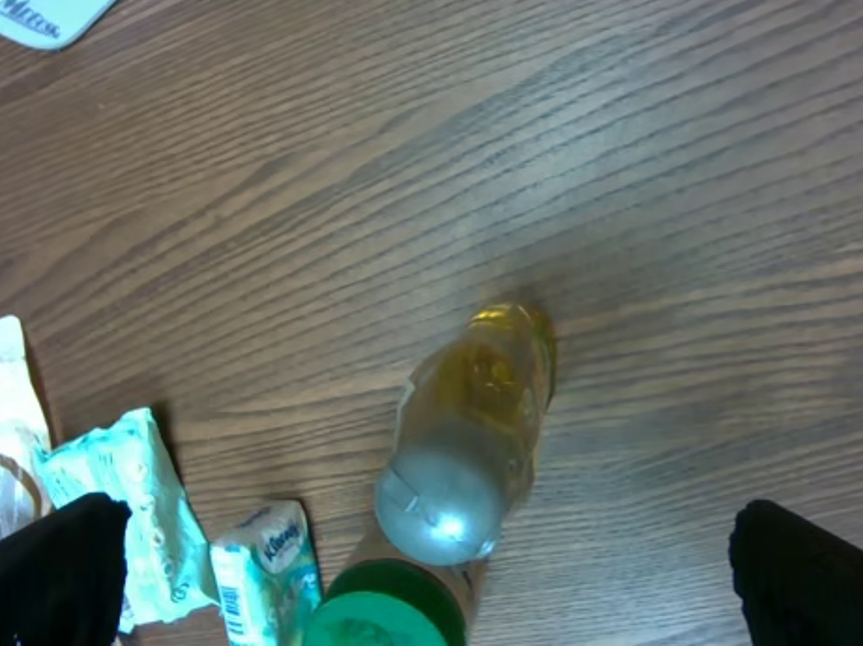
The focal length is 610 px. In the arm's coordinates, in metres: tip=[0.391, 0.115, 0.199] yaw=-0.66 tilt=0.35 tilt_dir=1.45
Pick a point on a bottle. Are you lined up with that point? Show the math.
Bottle: pixel (455, 480)
Going straight down, the gripper lands at: (489, 413)
Offset right in the image ≈ -0.006 m
Offset up in the image ≈ -0.011 m
Image right, in the arm's axes = (cos(yaw), sin(yaw)) = (cos(-0.66), sin(-0.66)) = (0.790, -0.613)
Image up, in the arm's axes = (-sin(yaw), cos(yaw)) = (0.613, 0.790)
Move = offset right × image right + offset up × image up = -0.006 × (0.790, -0.613) + (-0.011) × (0.613, 0.790) = (-0.011, -0.005) m
New position = tip + move = (0.391, 0.115) + (-0.011, -0.005) = (0.380, 0.110) m
Distance to move = √((-0.011)² + (-0.005)²) = 0.012 m
Lined up (within 0.02 m)? 0.012 < 0.02, so yes
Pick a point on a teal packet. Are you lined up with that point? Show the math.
Teal packet: pixel (115, 461)
Going straight down, the gripper lands at: (489, 413)
Offset right in the image ≈ -0.214 m
Offset up in the image ≈ -0.077 m
Image right, in the arm's axes = (cos(yaw), sin(yaw)) = (cos(-0.66), sin(-0.66)) = (0.790, -0.613)
Image up, in the arm's axes = (-sin(yaw), cos(yaw)) = (0.613, 0.790)
Move = offset right × image right + offset up × image up = -0.214 × (0.790, -0.613) + (-0.077) × (0.613, 0.790) = (-0.216, 0.070) m
New position = tip + move = (0.391, 0.115) + (-0.216, 0.070) = (0.175, 0.185) m
Distance to move = √((-0.216)² + 0.070²) = 0.227 m
Lined up (within 0.02 m)? 0.227 ≥ 0.02, so no
